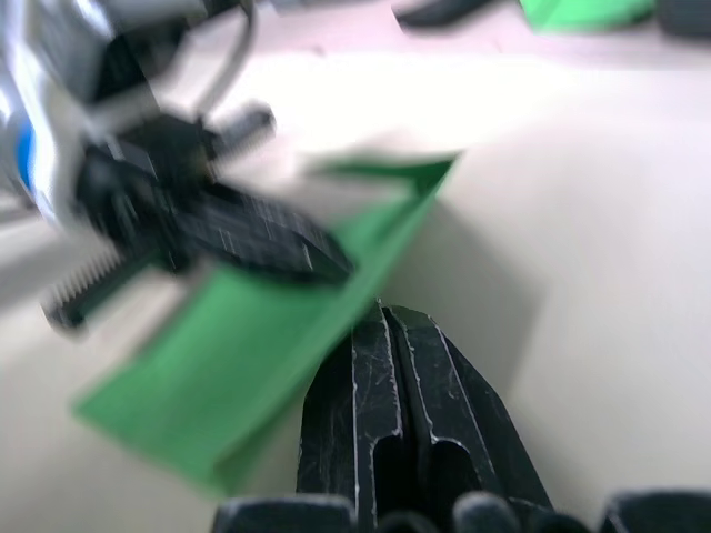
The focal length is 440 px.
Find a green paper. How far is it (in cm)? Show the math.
Location: (573, 17)
Edge pixels: (527, 14), (644, 14)
Size in the image = 644 - 527 = 117 px
Real size ≈ 7.0 cm
Depth = focal length × real size / size in the image = 440 × 7.0 / 117 = 26.3 cm
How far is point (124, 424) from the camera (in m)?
0.137
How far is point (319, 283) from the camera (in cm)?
14.8
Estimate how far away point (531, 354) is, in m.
0.114
